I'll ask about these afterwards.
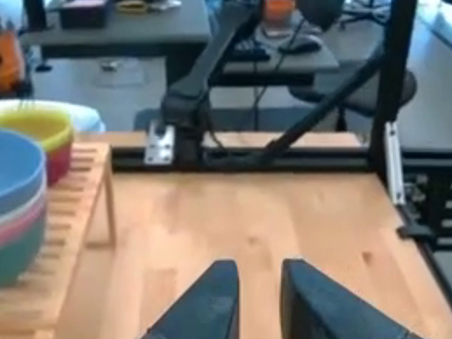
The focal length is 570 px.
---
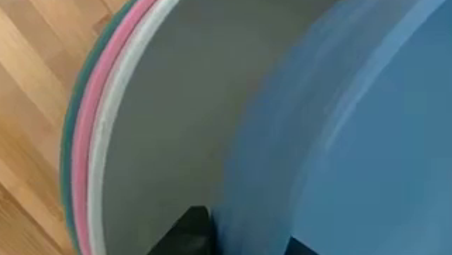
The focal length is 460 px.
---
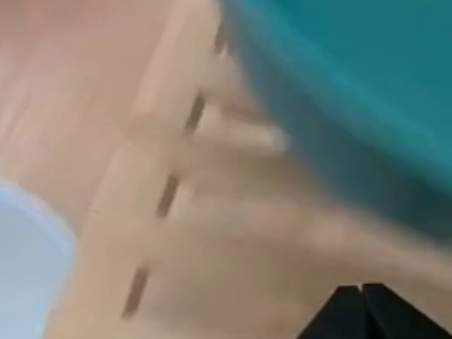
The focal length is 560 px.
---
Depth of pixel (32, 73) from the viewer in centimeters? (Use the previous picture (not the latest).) 19.5 centimetres.
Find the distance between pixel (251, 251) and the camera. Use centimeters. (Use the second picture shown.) 7.7 centimetres.
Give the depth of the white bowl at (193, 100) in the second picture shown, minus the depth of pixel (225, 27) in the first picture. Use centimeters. -92.5 centimetres.
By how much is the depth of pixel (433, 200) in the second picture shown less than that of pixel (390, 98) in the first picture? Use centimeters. 86.3 centimetres.
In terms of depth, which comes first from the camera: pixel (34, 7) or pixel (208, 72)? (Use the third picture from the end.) Pixel (208, 72).
